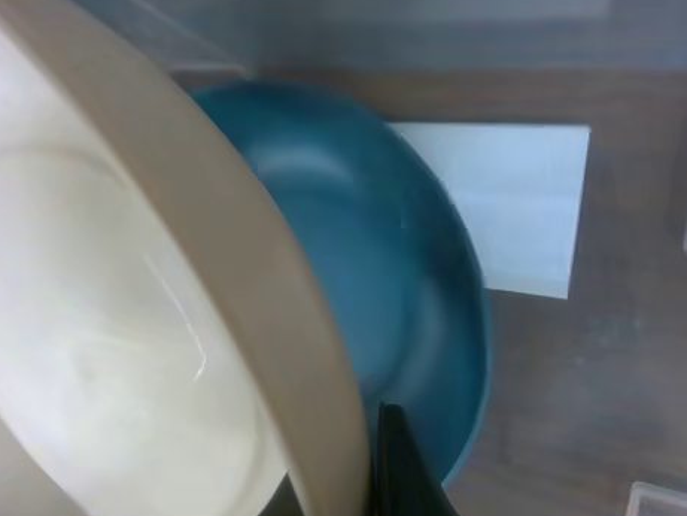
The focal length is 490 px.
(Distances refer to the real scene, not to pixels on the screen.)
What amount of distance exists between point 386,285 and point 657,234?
4.49 inches

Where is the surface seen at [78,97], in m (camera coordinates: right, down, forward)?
(-0.032, -0.019, 0.058)

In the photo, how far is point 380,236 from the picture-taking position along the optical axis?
22.5 centimetres

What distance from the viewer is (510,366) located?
222mm

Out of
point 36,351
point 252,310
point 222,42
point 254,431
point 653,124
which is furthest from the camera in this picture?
point 222,42

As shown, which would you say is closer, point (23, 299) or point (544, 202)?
point (23, 299)

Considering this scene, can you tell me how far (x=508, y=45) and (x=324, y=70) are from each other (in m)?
0.087

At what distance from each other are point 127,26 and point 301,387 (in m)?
0.289

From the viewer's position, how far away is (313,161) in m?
0.227

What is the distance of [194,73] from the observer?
267 mm

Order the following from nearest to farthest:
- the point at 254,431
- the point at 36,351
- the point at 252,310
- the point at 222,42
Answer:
the point at 252,310
the point at 254,431
the point at 36,351
the point at 222,42

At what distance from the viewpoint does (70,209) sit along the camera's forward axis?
0.360 feet

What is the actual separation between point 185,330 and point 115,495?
0.073 meters

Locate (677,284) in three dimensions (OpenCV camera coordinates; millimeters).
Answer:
(135, 11, 193)

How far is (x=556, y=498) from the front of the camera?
221mm

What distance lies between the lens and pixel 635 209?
0.195 meters

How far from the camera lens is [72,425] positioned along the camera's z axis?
137mm

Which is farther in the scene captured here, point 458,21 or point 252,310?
point 458,21

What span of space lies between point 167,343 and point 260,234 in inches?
2.11

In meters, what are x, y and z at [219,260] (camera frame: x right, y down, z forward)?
(-0.016, 0.000, 0.062)

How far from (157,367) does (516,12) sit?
195 millimetres

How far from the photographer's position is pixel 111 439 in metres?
0.132

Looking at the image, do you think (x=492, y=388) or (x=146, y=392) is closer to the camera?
(x=146, y=392)
